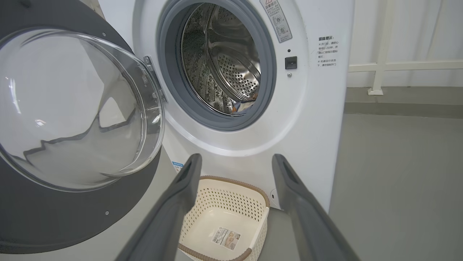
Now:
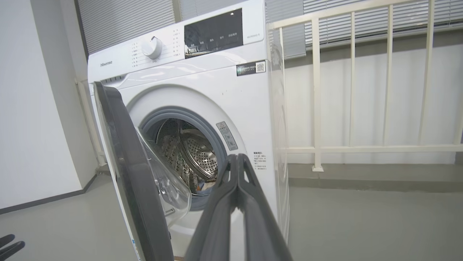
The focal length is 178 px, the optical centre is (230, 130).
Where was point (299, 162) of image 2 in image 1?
[350, 86]
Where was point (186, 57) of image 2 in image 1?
out of view
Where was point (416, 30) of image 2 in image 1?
out of view
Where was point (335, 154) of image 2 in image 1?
[400, 73]
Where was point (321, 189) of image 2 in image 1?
[376, 115]
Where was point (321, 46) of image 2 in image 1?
out of view
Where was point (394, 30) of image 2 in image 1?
out of view
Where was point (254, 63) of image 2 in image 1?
out of view
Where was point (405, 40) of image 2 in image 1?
out of view
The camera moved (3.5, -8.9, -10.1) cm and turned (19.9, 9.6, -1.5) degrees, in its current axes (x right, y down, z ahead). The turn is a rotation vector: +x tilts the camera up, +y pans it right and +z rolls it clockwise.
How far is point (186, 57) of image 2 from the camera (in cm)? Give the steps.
Match in image 1: out of view, so can't triangulate
Depth by eye: about 43.2 cm
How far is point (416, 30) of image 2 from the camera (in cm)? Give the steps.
Match in image 1: out of view, so can't triangulate
Depth by eye: about 85.7 cm
